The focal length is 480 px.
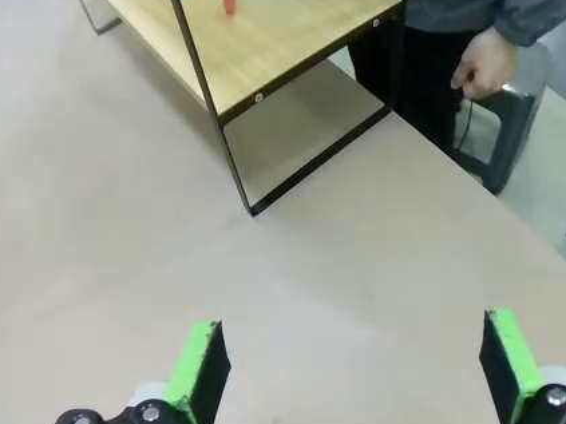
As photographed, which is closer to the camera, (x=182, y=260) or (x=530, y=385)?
(x=530, y=385)

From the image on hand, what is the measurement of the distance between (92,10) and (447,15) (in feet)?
1.795

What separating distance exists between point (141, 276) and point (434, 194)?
1.029ft

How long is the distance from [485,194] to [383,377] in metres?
0.220

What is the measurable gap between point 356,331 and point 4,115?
0.559m

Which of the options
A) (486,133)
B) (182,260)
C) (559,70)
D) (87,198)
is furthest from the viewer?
(559,70)

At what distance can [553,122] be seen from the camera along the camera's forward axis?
1464mm

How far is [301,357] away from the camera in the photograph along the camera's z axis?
42.4 centimetres

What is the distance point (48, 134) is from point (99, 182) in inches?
4.89

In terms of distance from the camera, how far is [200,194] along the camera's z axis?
512 mm

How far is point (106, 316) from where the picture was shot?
46.0cm

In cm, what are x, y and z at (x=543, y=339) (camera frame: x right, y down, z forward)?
(24.5, 12.5, 40.0)

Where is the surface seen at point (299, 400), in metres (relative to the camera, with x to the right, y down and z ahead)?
(0.012, 0.168, 0.406)

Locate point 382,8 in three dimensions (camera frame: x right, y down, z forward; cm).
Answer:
(8.4, -17.9, 39.0)

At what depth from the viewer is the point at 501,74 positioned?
24.59 inches

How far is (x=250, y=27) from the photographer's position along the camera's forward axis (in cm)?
39.2

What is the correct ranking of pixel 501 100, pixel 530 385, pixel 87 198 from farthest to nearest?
pixel 501 100 > pixel 87 198 > pixel 530 385

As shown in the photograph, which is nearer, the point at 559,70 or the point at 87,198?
the point at 87,198

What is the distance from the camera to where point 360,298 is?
44.2 cm

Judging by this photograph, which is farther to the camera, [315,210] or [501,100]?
[501,100]

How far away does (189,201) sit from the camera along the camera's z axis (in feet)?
1.671

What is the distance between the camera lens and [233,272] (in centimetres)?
46.8

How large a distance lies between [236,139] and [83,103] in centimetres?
22.9
